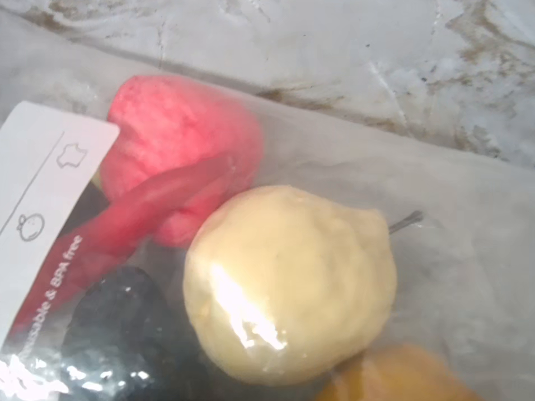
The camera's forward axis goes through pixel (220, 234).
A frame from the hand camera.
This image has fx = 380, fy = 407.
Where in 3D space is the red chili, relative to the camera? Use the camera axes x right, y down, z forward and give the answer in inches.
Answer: (-0.8, -0.4, 4.9)
